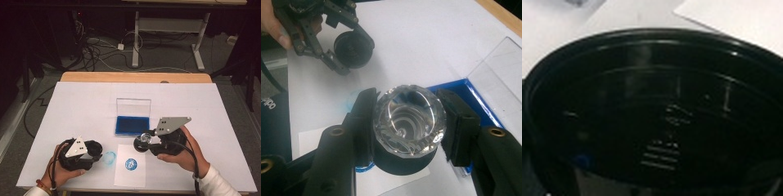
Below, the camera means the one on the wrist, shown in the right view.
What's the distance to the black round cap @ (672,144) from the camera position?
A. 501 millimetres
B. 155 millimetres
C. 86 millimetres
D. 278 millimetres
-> C
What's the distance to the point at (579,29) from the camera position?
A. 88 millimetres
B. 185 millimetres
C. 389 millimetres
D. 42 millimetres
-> B
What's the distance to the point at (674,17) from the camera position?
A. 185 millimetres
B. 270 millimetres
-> A
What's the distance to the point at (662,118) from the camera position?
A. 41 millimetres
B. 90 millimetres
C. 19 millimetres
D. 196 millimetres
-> B
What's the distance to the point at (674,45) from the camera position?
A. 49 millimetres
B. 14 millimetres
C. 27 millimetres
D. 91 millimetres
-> D
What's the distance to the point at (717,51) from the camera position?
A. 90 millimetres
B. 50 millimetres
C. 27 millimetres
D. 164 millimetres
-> A
